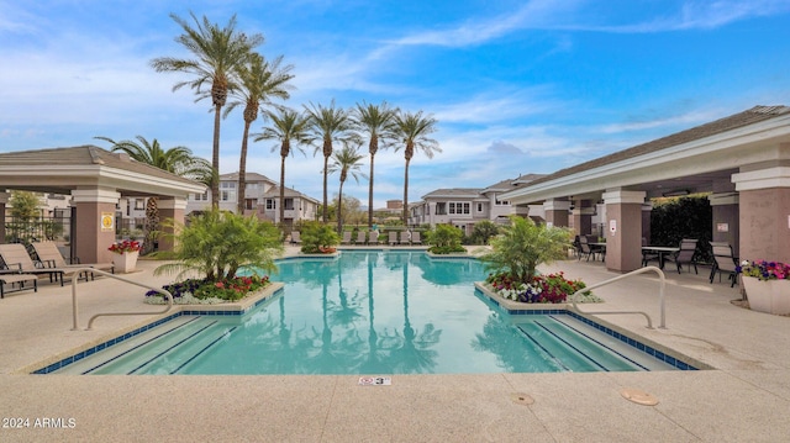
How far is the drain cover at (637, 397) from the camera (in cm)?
380.7
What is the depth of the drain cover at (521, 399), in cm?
376.4
